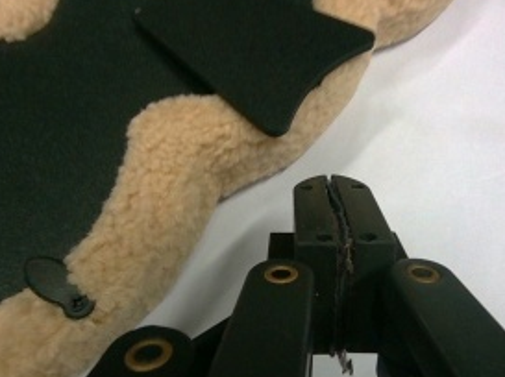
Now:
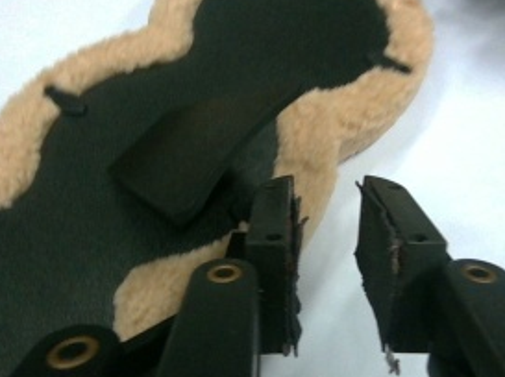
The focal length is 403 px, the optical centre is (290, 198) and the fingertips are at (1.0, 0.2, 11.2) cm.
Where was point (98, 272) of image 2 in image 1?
[114, 105]
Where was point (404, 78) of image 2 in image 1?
out of view
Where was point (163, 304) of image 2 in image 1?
[181, 135]
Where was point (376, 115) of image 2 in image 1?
out of view
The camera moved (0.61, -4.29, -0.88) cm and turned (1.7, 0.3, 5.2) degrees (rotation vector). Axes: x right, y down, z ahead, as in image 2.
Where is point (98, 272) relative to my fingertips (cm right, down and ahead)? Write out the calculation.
In image 1: (114, 105)
Lens distortion: small
Without the rotation = (114, 105) rotated by (-1.7, -0.3, -5.2) degrees = (105, 134)
Parallax in y = 134 - 272 = -138 px
Pixels from centre = 134 - 198 = -64 px
Depth = (focal length · move down - pixels from centre · move ahead) / parallax = (403 · (-4.29) - (-64) · (-0.88)) / (-138) = (-1728.87 - 56.32) / (-138) = -1785.19 / (-138) = 12.9 cm
Right of the camera = (x - centre x) · depth / focal length = (98 - 290) · 12.9 / 403 = -6.1 cm
Down from the camera = (y - centre y) · depth / focal length = (272 - 198) · 12.9 / 403 = 2.4 cm
From the fingertips = (right, down, depth) - fingertips = (-6.1, 2.4, 12.9) - (1.0, 0.2, 11.2) = (-7.1, 2.2, 1.7) cm
Between the fingers? no
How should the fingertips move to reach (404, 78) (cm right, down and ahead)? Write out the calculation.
In image 1: out of view, so can't triangulate
Estimated depth ≈ 16.8 cm
Right of the camera = (x - centre x) · depth / focal length = (404 - 290) · 16.8 / 403 = 4.8 cm
Down from the camera = (y - centre y) · depth / focal length = (78 - 198) · 16.8 / 403 = -5.0 cm
From the fingertips = (right, down, depth) - fingertips = (4.8, -5.0, 16.8) - (1.0, 0.2, 11.2) = (3.8, -5.2, 5.6) cm
Between the fingers? no
